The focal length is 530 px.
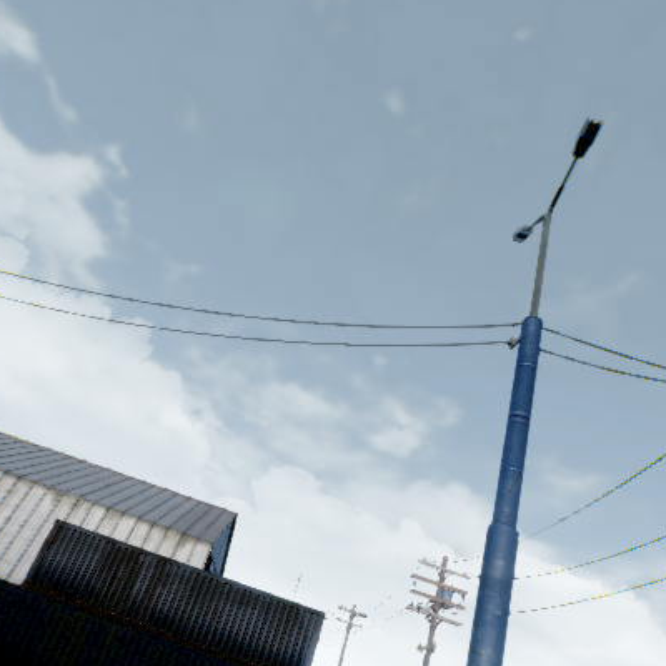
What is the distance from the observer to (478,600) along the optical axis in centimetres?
480

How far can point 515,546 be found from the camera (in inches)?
199

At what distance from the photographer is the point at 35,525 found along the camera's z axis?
4268 centimetres

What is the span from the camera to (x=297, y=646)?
20.1 metres

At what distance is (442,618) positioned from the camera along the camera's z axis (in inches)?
823

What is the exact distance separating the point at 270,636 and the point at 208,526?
3123 centimetres

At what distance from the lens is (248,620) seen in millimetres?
20374

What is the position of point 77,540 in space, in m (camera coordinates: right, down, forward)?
(-10.95, 8.97, 21.03)

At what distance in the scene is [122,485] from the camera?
5360 cm

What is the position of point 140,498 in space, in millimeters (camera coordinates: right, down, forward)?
(-19640, 17183, 51056)

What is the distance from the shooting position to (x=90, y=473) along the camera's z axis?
53634 mm

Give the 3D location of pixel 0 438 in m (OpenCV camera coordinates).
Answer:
(-37.01, 12.10, 55.69)

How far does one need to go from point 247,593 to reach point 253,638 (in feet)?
5.81

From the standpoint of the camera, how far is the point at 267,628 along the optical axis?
20.3 meters

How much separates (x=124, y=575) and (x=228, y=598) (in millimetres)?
4509

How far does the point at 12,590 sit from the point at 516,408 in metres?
19.8

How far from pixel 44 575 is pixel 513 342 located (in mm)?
21622
